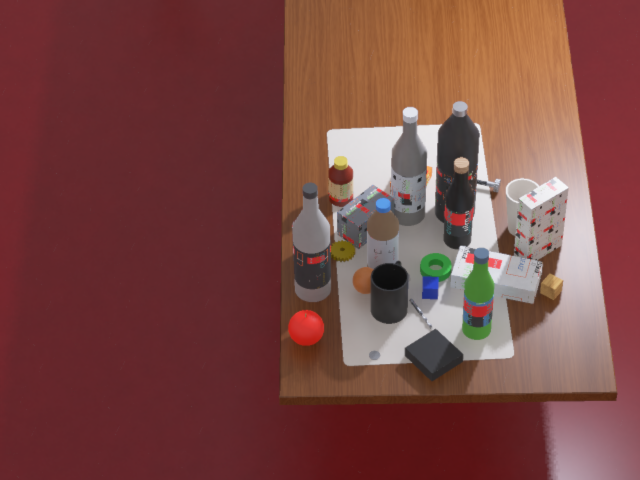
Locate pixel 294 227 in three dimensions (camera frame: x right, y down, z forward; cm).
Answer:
(-5.2, -2.5, 387.0)

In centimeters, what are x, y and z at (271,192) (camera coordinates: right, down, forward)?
(-12.8, -12.6, 506.7)

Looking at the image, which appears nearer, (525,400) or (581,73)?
(525,400)

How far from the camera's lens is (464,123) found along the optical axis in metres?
3.945

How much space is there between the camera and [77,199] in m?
5.061

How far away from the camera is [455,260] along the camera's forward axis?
4063 millimetres

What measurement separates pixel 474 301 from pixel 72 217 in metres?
1.536

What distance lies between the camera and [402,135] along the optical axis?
13.063 feet

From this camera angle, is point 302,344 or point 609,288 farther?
point 609,288

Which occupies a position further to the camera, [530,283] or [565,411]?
[565,411]

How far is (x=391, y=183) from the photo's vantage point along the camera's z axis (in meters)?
4.078

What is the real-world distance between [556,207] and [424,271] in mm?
306

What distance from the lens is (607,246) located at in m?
4.915

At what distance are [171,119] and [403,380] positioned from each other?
64.91 inches

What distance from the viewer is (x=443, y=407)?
4570 mm

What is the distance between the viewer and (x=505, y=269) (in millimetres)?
3989

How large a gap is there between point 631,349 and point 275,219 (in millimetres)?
987

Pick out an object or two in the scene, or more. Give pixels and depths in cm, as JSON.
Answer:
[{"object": "bottle", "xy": [311, 249], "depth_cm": 387.2}]
